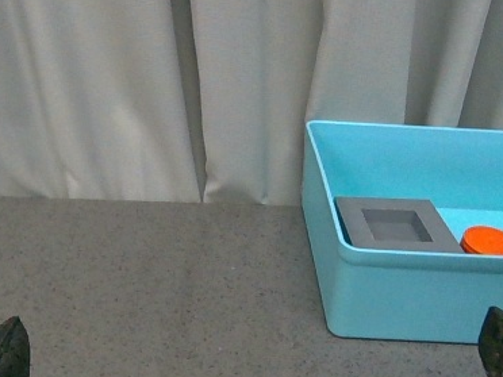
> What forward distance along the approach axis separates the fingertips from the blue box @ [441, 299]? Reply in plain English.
268 millimetres from the fingertips.
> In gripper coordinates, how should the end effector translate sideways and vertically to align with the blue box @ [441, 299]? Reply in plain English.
The gripper should go 187 millimetres right and 197 millimetres down.
